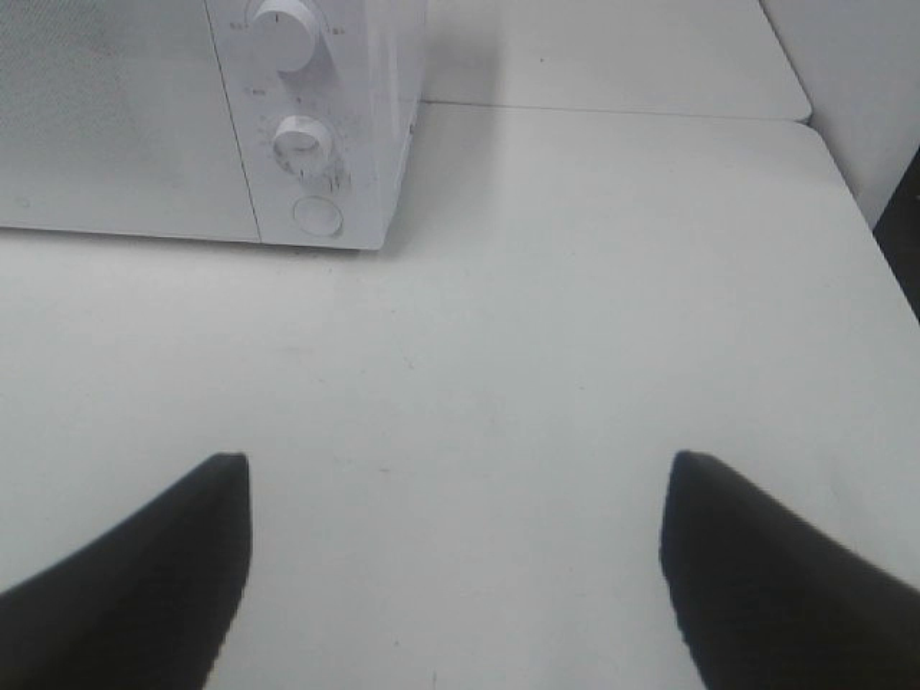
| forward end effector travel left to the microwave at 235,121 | 38.1 cm. |
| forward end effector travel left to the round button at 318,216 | 40.9 cm. |
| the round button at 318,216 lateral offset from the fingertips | Left by 9.3 cm. |
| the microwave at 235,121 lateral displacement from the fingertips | Left by 13.7 cm. |
